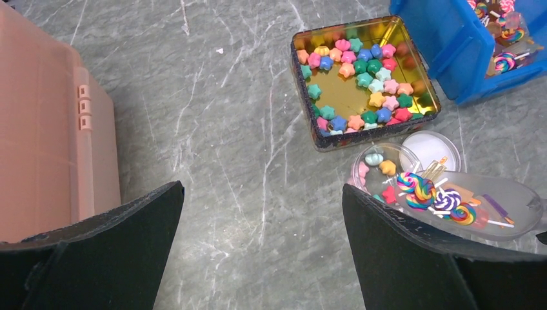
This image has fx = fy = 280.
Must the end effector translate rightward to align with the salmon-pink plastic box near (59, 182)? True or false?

false

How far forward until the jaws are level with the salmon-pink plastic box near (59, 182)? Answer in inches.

Estimated 2.6 inches.

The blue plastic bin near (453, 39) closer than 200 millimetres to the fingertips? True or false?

false

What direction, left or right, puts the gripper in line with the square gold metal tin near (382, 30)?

For the square gold metal tin near (382, 30), it's right.

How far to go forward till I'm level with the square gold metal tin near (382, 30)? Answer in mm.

Close to 354 millimetres.

